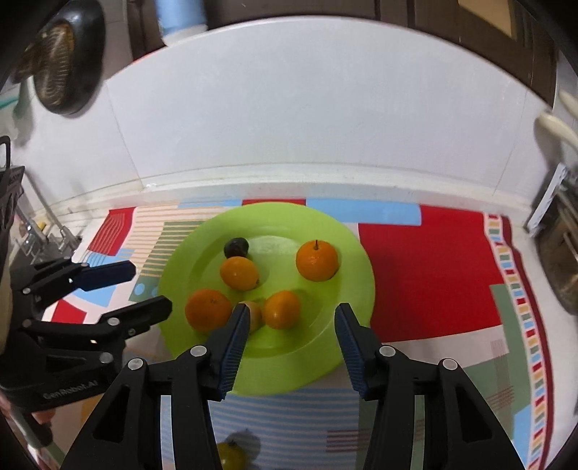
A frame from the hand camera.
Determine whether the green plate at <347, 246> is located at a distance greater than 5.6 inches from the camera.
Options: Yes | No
Yes
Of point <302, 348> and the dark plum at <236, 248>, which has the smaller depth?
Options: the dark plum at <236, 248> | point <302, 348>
point <302, 348>
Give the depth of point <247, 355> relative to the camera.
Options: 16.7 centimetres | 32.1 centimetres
16.7 centimetres
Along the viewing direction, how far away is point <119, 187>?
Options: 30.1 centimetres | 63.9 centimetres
30.1 centimetres
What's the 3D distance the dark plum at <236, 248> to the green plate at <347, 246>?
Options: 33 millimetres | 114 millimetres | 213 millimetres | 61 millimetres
114 millimetres
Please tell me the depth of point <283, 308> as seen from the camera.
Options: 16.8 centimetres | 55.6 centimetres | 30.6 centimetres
16.8 centimetres
